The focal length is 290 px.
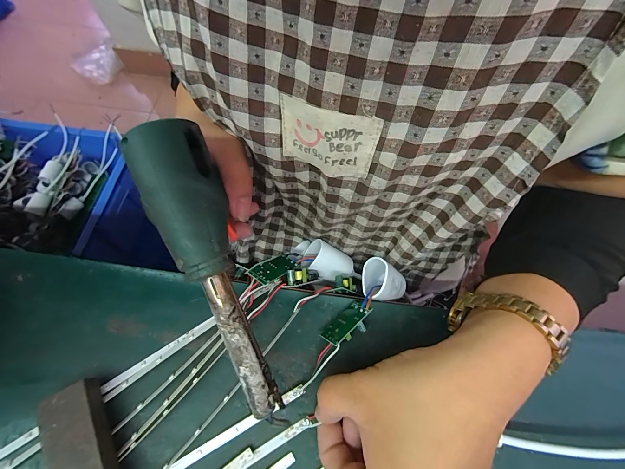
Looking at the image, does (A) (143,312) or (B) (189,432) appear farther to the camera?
(A) (143,312)

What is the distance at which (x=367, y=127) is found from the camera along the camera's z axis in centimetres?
14.9

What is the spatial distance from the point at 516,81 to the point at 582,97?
2.9 centimetres

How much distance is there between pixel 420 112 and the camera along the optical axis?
5.42 inches

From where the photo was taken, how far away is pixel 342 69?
137 mm

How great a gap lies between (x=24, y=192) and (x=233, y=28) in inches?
33.79

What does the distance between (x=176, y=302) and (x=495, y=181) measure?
23.4 centimetres

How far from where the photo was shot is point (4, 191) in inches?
24.42

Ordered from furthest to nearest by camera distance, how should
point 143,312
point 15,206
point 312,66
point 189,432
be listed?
1. point 15,206
2. point 143,312
3. point 189,432
4. point 312,66

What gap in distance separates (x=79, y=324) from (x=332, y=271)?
19.9cm

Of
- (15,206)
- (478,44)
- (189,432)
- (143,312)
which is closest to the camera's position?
(478,44)

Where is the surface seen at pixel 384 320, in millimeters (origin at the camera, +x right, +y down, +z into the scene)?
(55, 66, 222)

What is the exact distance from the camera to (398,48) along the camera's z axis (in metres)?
0.123

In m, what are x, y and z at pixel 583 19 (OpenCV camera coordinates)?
(0.103, -0.081, 0.109)

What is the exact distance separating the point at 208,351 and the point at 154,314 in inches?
2.06

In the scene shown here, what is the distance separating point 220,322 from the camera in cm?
15.4

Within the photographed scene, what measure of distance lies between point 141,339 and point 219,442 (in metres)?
0.091

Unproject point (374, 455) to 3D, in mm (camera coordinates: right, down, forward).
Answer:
(30, 105, 137)

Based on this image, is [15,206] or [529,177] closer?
[529,177]

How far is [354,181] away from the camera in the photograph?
185mm

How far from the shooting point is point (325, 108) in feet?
0.493

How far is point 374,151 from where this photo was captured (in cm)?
16.0

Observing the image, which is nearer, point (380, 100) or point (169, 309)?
point (380, 100)
